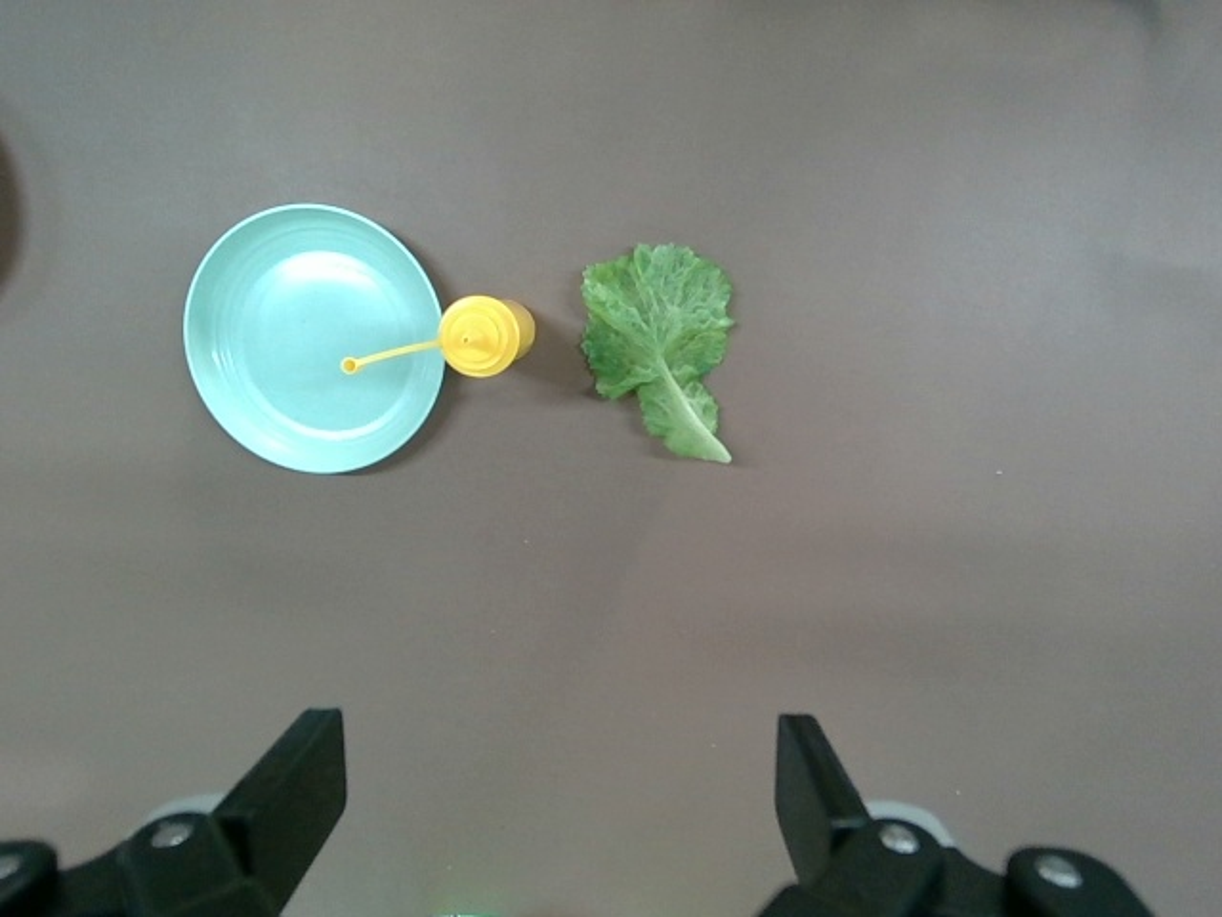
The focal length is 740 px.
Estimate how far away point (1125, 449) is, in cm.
57.3
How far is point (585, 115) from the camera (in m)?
0.54
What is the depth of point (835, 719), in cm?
61.9
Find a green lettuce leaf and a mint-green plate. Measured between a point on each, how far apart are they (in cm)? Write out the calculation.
Green lettuce leaf: pixel (655, 335), depth: about 54.7 cm
Mint-green plate: pixel (308, 287), depth: about 56.1 cm
Gap in the image plane: about 26.7 cm
Depth gap = 56.1 - 54.7 = 1.4 cm
Straight-line distance = sqrt(gap in the image plane^2 + depth gap^2) = sqrt(26.7^2 + 1.4^2) = 26.7 cm
